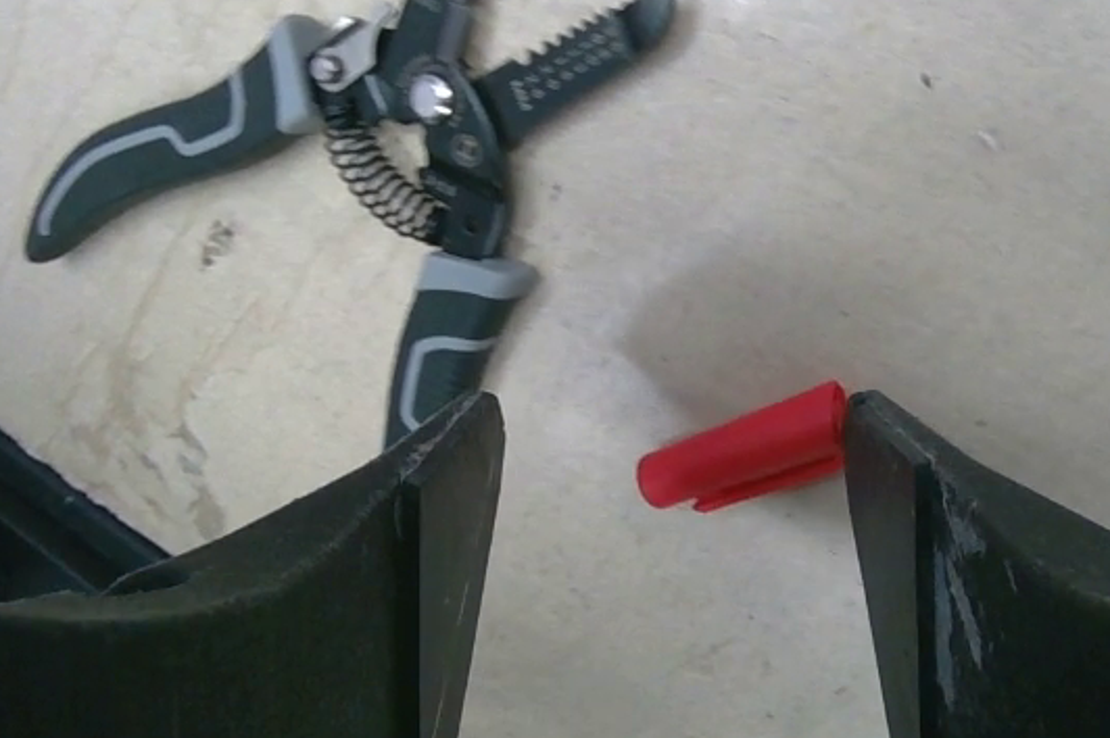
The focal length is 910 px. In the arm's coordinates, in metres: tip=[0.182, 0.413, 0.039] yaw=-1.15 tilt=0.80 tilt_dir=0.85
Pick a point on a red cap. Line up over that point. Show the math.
Red cap: pixel (739, 449)
Spot straight below the gripper: (707, 451)
Error right in the image ≈ 0.007 m
Error up in the image ≈ 0.000 m
Image right, in the arm's axes = (cos(yaw), sin(yaw)) = (cos(-1.15), sin(-1.15)) = (0.408, -0.913)
Image up, in the arm's axes = (-sin(yaw), cos(yaw)) = (0.913, 0.408)
Move = error right * image right + error up * image up = 0.007 * (0.408, -0.913) + 0.000 * (0.913, 0.408) = (0.003, -0.006) m
New position = tip + move = (0.182, 0.413) + (0.003, -0.006) = (0.185, 0.407) m
Length of the move = sqrt(0.003^2 + (-0.006)^2) = 0.007 m
Lined up to begin with (within 0.02 m)? 0.007 < 0.02, so yes
